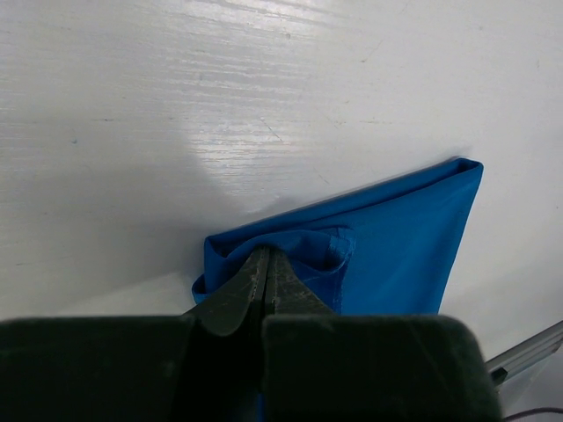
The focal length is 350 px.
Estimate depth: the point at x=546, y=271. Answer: I'd estimate 39.3 cm.
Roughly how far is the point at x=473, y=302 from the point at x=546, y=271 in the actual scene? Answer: About 13.9 cm apart.
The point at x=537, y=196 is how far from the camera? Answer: Roughly 27.9 cm from the viewpoint.
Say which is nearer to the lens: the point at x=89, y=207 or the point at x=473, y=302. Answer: Should be the point at x=89, y=207.
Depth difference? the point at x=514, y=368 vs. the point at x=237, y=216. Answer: The point at x=514, y=368 sits 40.8 cm further back.
